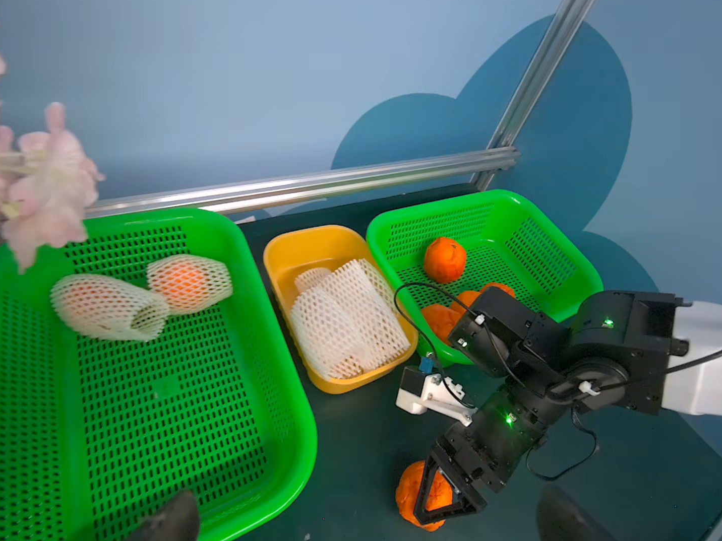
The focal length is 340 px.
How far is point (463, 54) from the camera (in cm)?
57.9
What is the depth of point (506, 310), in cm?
30.0
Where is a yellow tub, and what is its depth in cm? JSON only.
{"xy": [328, 246], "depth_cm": 55.2}
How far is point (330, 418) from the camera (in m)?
0.435
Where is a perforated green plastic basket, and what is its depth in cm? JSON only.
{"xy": [523, 255], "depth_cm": 64.4}
